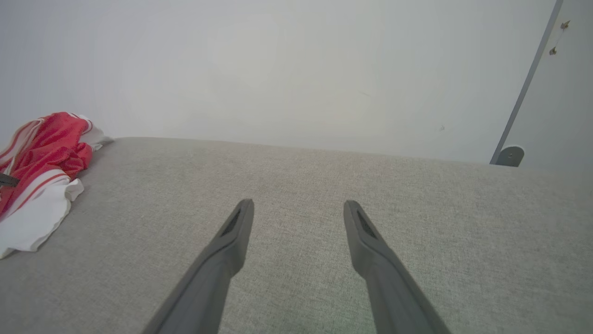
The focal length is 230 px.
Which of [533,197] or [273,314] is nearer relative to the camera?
[273,314]

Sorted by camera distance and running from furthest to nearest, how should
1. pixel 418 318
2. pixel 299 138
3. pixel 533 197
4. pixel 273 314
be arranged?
pixel 299 138, pixel 533 197, pixel 273 314, pixel 418 318

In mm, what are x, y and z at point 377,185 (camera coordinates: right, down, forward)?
(86, 20, 237)

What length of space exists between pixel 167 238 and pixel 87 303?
72 millimetres

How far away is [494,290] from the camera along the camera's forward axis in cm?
14.1

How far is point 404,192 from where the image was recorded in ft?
0.736

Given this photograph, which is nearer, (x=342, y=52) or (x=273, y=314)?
(x=273, y=314)

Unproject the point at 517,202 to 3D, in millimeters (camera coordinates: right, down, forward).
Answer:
(202, 32, 200)

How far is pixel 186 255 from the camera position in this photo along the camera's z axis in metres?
0.193

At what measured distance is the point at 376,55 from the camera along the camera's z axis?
1.290 feet

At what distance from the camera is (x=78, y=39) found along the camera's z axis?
591 millimetres

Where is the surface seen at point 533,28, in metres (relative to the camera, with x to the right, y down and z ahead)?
(0.337, -0.196, 0.300)

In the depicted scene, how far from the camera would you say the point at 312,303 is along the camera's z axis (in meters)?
0.148

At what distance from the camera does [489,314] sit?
131 millimetres

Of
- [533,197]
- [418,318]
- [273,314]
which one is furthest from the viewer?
[533,197]

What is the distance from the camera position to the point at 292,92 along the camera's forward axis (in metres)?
0.486

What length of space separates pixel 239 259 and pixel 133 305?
0.476 ft

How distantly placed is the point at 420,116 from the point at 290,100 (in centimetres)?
26.2

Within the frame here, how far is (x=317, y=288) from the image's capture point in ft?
0.511

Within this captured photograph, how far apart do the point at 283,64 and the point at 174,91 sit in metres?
0.321

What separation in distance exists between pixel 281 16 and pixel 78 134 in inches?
15.78

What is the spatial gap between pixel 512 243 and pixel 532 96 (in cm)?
39.8

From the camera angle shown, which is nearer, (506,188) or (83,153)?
(506,188)
